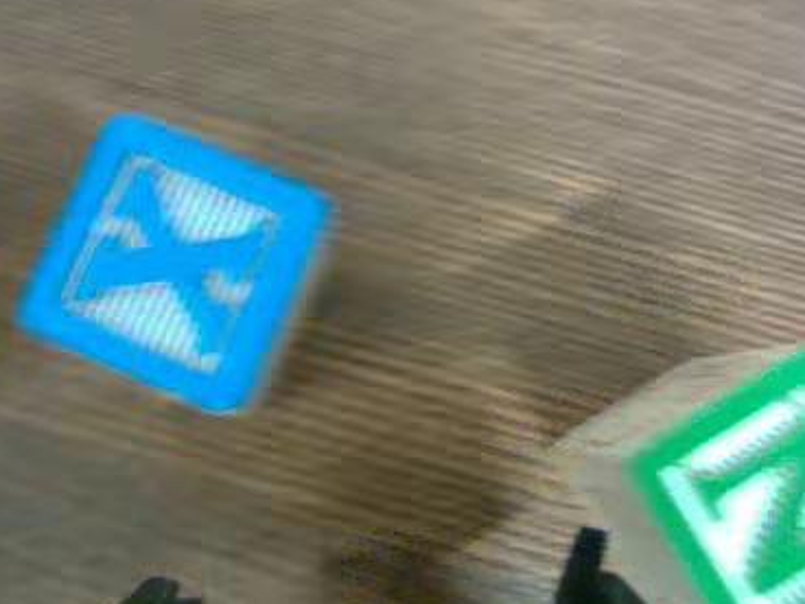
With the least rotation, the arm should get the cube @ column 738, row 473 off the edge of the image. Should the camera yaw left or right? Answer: Left
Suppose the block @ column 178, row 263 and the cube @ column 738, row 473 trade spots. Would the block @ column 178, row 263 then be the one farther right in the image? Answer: Yes
